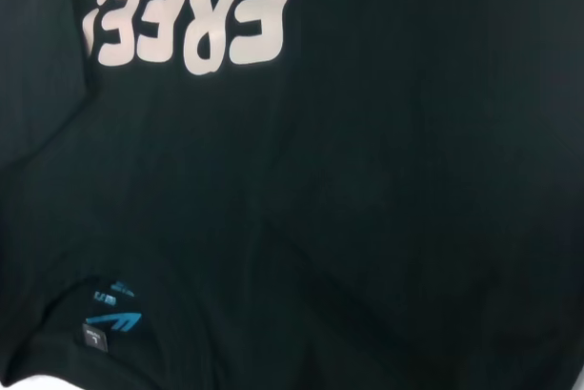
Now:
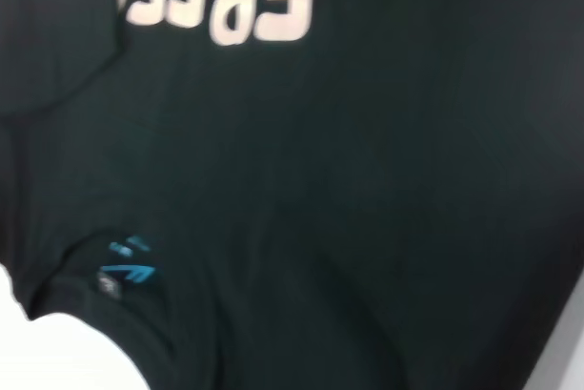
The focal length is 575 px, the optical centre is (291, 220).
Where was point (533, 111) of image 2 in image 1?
[528, 192]
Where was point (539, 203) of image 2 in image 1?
[547, 293]
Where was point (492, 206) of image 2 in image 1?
[495, 298]
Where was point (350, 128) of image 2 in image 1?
[330, 217]
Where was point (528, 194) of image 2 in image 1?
[533, 283]
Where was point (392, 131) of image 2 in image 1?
[376, 219]
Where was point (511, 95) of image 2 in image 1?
[500, 177]
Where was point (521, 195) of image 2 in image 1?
[526, 285]
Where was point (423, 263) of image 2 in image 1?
[427, 365]
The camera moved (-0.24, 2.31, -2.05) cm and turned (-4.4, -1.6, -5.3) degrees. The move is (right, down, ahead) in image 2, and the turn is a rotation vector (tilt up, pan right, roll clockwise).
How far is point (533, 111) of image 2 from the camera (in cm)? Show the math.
Match in image 1: (528, 192)
Lens distortion: small
Without the rotation = (528, 192) rotated by (4.4, 1.6, 5.3) degrees = (552, 170)
Parallax in y = 170 - 111 = 59 px
Pixels from centre = 170 - 220 = -50 px
Depth = (focal length × move down - pixels from centre × move ahead) / parallax = (575 × 2.31 - (-50) × (-2.05)) / 59 = (1328.25 - 102.5) / 59 = 1225.75 / 59 = 20.8 cm
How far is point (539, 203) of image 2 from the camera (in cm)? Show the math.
Match in image 1: (547, 293)
Lens distortion: small
Without the rotation = (547, 293) rotated by (4.4, 1.6, 5.3) degrees = (558, 273)
Parallax in y = 273 - 203 = 70 px
Pixels from centre = 273 - 220 = 53 px
Depth = (focal length × move down - pixels from centre × move ahead) / parallax = (575 × 2.31 - 53 × (-2.05)) / 70 = (1328.25 - (-108.65)) / 70 = 1436.9 / 70 = 20.5 cm
